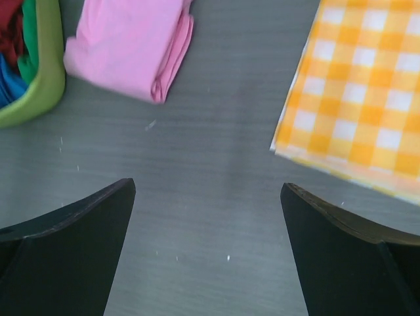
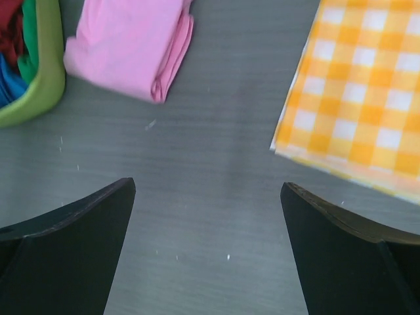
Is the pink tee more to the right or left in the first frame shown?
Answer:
left
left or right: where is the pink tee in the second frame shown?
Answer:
left
